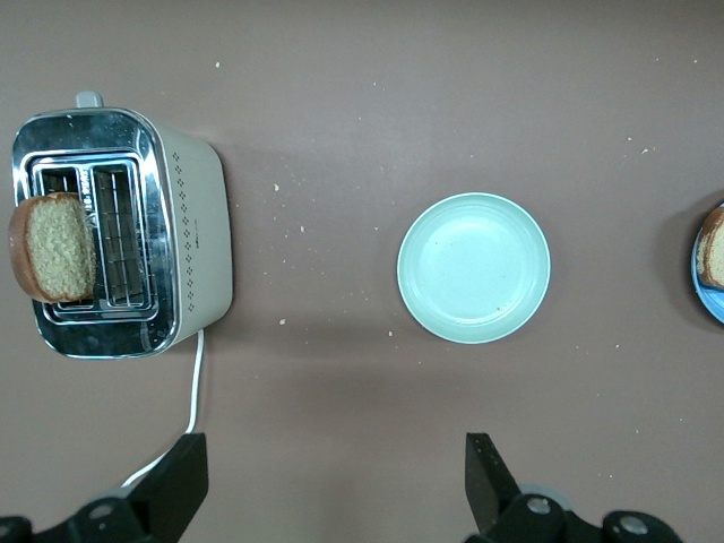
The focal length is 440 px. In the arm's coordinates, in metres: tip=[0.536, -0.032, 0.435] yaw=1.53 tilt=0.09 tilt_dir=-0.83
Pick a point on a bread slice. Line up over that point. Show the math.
Bread slice: at (49, 232)
Where the gripper would land: (378, 273)
Offset right in the image ≈ -0.301 m
Offset up in the image ≈ 0.071 m
Image right, in the arm's axes = (cos(yaw), sin(yaw)) = (cos(1.53), sin(1.53)) = (0.041, 0.999)
Image up, in the arm's axes = (-sin(yaw), cos(yaw)) = (-0.999, 0.041)
Move = offset right · image right + offset up · image up = -0.301 · (0.041, 0.999) + 0.071 · (-0.999, 0.041) = (-0.083, -0.298) m
Goal = tip + move = (0.536, -0.032) + (-0.083, -0.298) = (0.453, -0.330) m
Length of the move = √((-0.083)² + (-0.298)²) = 0.309 m
Already lined up (within 0.02 m)? 0.309 ≥ 0.02, so no
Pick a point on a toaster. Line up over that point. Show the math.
Toaster: at (147, 181)
Where the gripper would land: (378, 273)
Offset right in the image ≈ -0.214 m
Offset up in the image ≈ 0.116 m
Image right, in the arm's axes = (cos(yaw), sin(yaw)) = (cos(1.53), sin(1.53)) = (0.041, 0.999)
Image up, in the arm's axes = (-sin(yaw), cos(yaw)) = (-0.999, 0.041)
Move = offset right · image right + offset up · image up = -0.214 · (0.041, 0.999) + 0.116 · (-0.999, 0.041) = (-0.125, -0.209) m
Goal = tip + move = (0.536, -0.032) + (-0.125, -0.209) = (0.411, -0.241) m
Length of the move = √((-0.125)² + (-0.209)²) = 0.244 m
Already lined up (within 0.02 m)? 0.244 ≥ 0.02, so no
